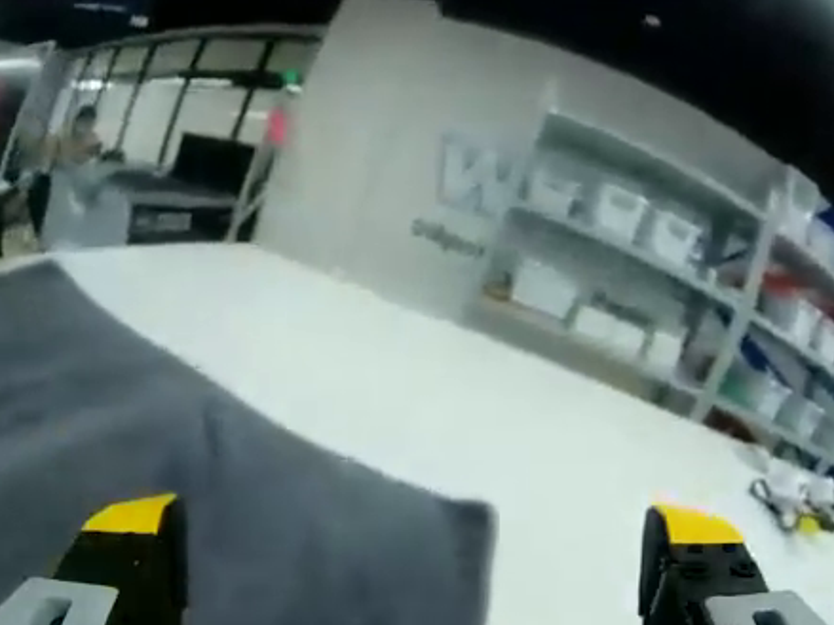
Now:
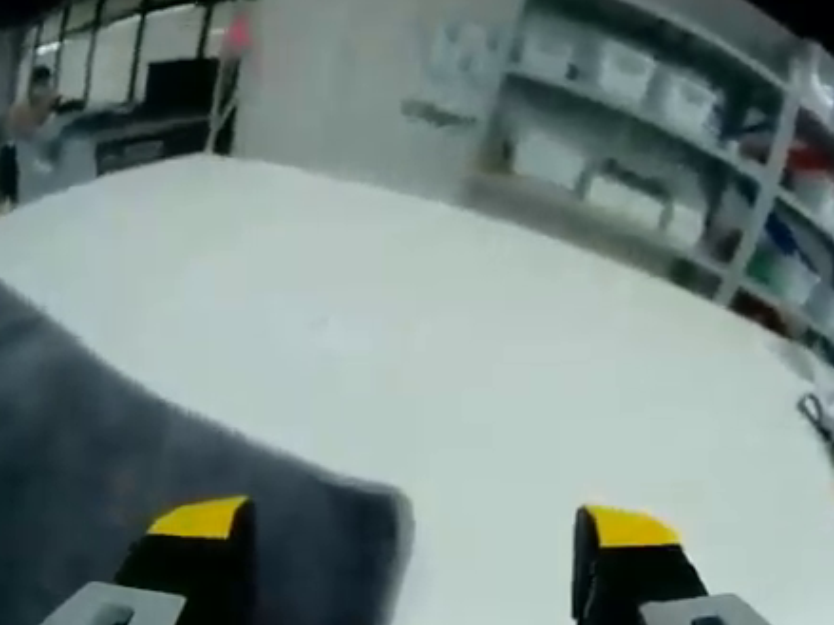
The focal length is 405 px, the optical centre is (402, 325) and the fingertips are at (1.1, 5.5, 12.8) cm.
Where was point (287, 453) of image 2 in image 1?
[400, 477]
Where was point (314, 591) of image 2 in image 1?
[432, 576]
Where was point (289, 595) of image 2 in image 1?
[410, 579]
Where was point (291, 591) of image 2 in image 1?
[412, 576]
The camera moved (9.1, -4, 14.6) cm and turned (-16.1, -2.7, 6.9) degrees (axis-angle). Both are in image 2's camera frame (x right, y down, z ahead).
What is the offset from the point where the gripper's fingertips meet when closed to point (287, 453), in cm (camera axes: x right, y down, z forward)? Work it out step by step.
In image 1: (400, 477)
Lens distortion: small
Without the rotation = (400, 477) rotated by (16.1, 2.7, -6.9) degrees = (429, 355)
Parallax in x = 429 − 287 = 142 px
Pixels from centre = 429 − 402 = 27 px
Depth = (focal length × move right − pixels from centre × move ahead) / parallax = (405 × 9.1 − 27 × 14.6) / 142 = (3685.5 − 394.2) / 142 = 3291.3 / 142 = 23.2 cm
Right of the camera ≈ -7.0 cm
Down from the camera ≈ 7.8 cm
From the fingertips = (right, down, depth) − fingertips = (-7.0, 7.8, 23.2) − (1.1, 5.5, 12.8) = (-8.1, 2.3, 10.4) cm
Between the fingers? no
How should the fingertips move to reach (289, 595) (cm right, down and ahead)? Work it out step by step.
In image 1: (410, 579)
Lens distortion: too large to triangulate
Estimated depth ≈ 15.4 cm
Right of the camera ≈ -5.3 cm
Down from the camera ≈ 12.7 cm
From the fingertips = (right, down, depth) − fingertips = (-5.3, 12.7, 15.4) − (1.1, 5.5, 12.8) = (-6.4, 7.2, 2.6) cm
Between the fingers? no
